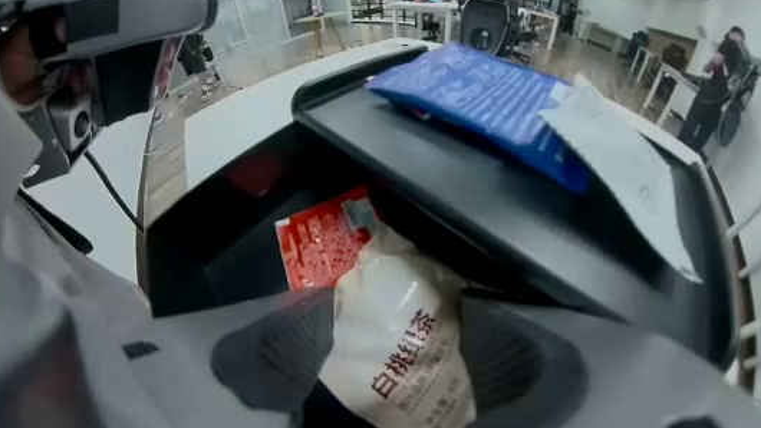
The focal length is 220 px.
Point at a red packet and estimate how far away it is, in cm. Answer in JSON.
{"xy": [323, 237], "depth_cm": 13.1}
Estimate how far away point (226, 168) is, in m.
0.108
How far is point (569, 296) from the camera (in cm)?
5.1
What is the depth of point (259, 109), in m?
0.290
